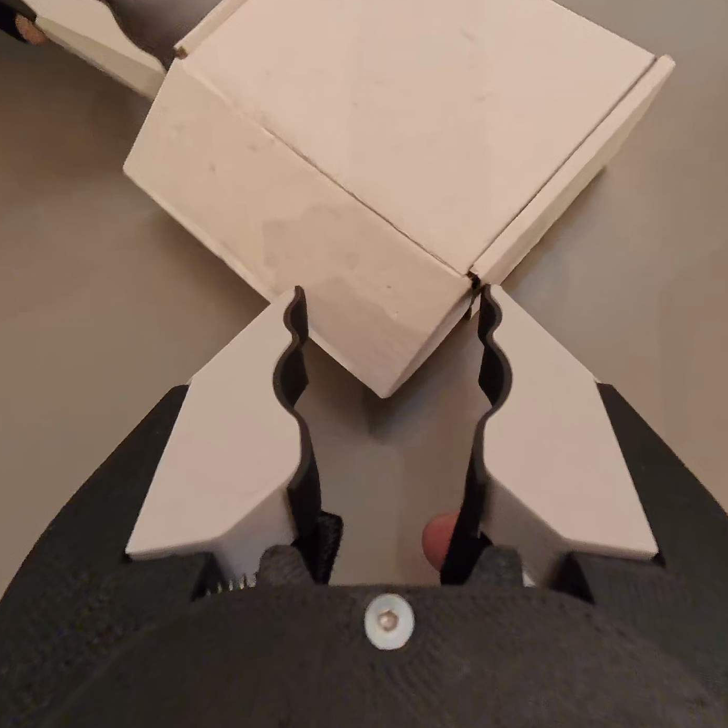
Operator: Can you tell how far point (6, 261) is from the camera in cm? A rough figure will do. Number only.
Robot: 22
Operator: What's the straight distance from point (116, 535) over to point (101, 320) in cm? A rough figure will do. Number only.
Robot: 17
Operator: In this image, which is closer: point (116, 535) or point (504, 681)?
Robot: point (504, 681)
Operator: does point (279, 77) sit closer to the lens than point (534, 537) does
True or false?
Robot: False.
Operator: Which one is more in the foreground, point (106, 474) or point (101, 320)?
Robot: point (106, 474)
